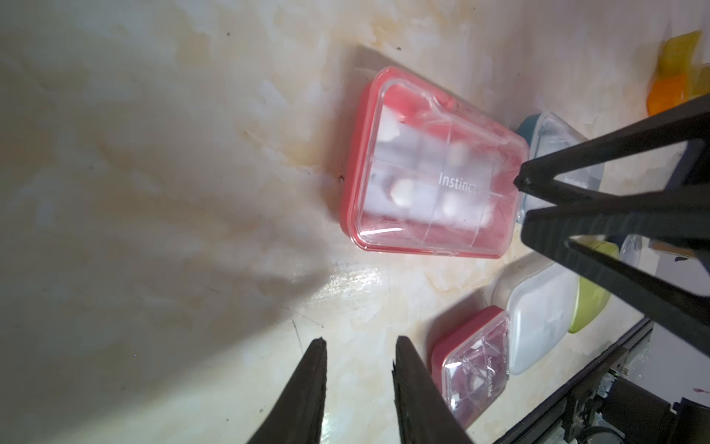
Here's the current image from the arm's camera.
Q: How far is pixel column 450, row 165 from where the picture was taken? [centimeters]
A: I'd estimate 11.9 centimeters.
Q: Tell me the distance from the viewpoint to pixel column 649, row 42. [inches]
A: 10.2 inches, roughly.
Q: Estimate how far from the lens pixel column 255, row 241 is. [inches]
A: Around 3.7 inches.
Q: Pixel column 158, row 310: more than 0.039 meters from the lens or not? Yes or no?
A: Yes.
